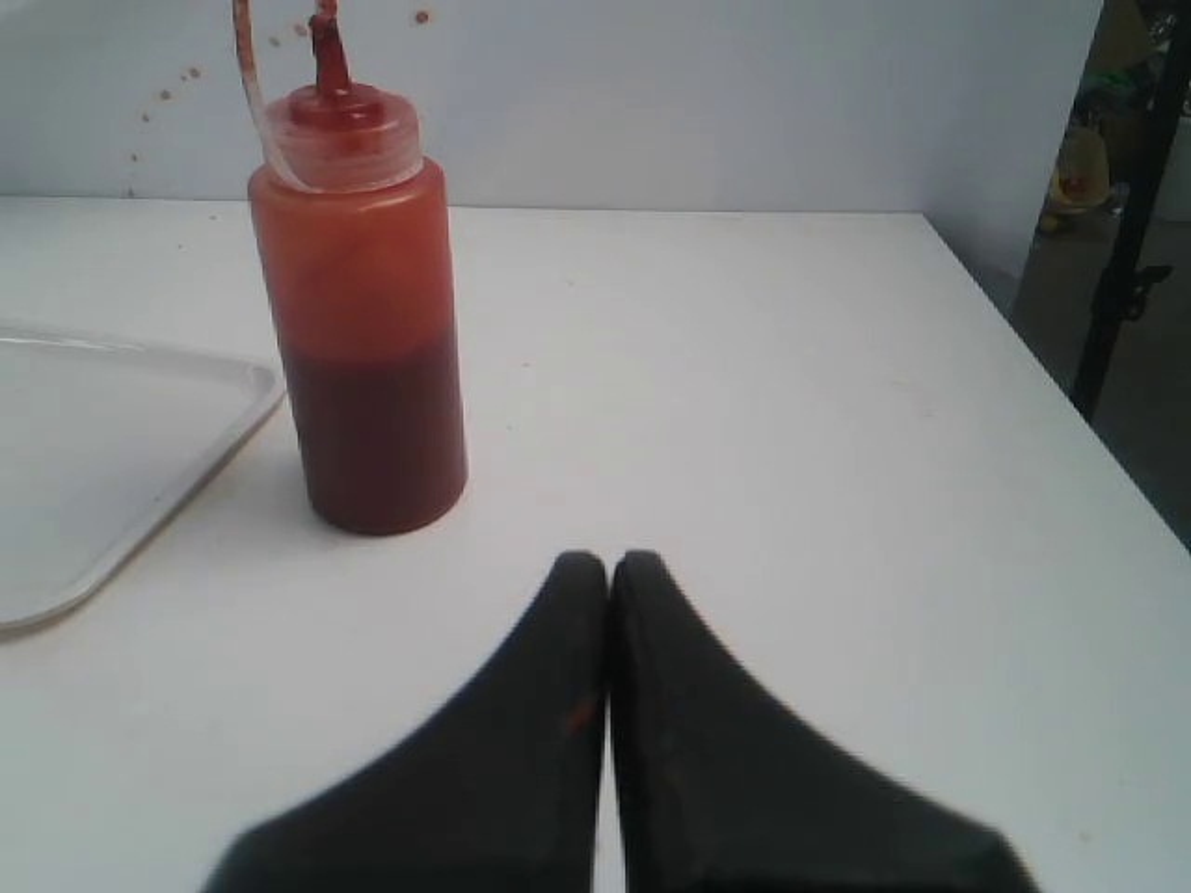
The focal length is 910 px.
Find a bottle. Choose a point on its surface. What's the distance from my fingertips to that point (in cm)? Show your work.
Where the fingertips would meet: pixel (605, 666), depth ≈ 12.0 cm
Bottle: pixel (361, 307), depth ≈ 32.3 cm
Forward = object depth - fingertip depth = 32.3 - 12.0 = 20.3 cm
Right of the fingertips ≈ -8.3 cm
Down from the fingertips ≈ -6.9 cm
Total distance = √(forward² + right² + down²) = √(20.3² + (-8.3)² + (-6.9)²) = 23.0 cm
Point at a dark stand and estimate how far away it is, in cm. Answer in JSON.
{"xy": [1128, 242], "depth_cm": 74.0}
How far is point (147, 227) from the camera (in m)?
0.650
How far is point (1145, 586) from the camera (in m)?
0.371
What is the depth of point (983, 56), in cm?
61.9
